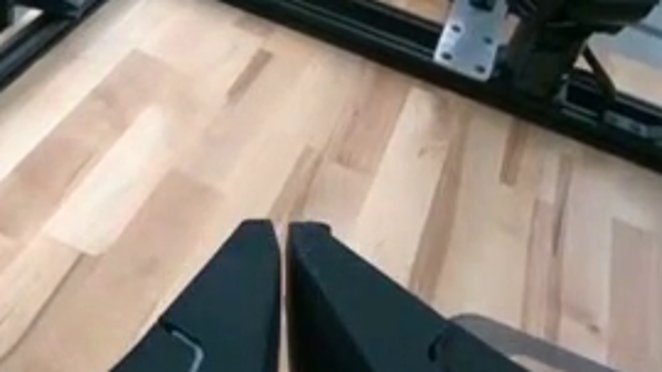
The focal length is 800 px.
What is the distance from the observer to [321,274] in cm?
8.9

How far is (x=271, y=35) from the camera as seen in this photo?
2.282ft

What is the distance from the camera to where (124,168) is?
1.748ft

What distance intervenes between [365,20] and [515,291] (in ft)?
0.982

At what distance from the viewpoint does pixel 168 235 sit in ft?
1.653

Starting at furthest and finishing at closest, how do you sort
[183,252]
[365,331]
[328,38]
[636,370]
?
1. [328,38]
2. [636,370]
3. [183,252]
4. [365,331]

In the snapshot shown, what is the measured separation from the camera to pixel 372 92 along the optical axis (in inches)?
26.74

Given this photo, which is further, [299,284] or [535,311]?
[535,311]

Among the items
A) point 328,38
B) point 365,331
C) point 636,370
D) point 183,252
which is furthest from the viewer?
point 328,38

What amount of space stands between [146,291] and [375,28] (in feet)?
1.209

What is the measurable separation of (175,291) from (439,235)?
197 millimetres

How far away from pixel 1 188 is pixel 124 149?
9.2 centimetres

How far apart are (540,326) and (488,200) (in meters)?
0.110

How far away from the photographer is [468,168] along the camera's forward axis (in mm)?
640

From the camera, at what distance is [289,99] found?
0.639 m

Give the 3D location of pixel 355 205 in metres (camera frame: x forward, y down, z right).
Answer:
(0.574, 0.013, 0.015)

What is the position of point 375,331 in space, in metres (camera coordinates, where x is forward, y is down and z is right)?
(0.076, 0.013, 0.004)

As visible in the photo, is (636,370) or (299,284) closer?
(299,284)

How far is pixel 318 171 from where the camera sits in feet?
1.931

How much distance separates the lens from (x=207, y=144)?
0.576 metres

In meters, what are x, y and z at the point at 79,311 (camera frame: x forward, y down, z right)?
(0.444, 0.071, -0.143)

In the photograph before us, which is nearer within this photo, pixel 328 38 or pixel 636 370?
pixel 636 370

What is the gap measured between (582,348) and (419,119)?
0.218 metres
